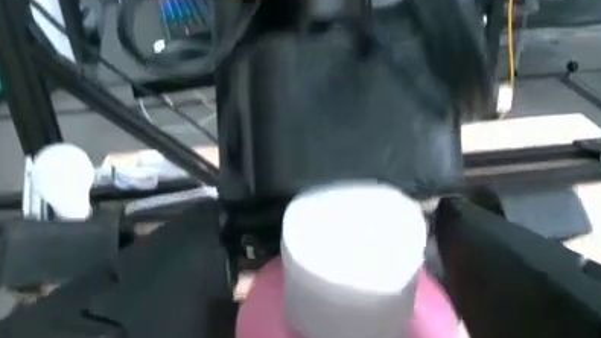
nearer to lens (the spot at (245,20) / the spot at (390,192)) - the spot at (390,192)
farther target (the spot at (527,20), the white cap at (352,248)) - the spot at (527,20)
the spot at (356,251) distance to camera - 9.7 cm
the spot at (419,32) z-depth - 11.2 cm
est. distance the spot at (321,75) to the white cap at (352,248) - 4.1 cm
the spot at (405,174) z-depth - 11.4 cm
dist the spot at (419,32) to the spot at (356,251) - 5.2 cm
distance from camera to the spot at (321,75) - 11.3 cm
